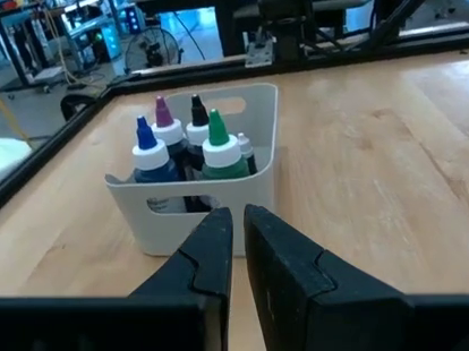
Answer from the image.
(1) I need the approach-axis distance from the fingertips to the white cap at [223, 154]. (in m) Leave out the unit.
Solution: 0.150
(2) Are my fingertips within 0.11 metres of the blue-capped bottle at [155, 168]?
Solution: nope
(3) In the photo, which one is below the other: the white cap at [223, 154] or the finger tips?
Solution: the finger tips
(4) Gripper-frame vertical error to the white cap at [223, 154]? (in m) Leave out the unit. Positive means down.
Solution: 0.037
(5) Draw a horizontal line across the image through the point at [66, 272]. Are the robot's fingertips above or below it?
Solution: above
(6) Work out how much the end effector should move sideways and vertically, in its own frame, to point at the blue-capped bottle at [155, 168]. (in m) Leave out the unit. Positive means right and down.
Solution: (-0.045, 0.054)
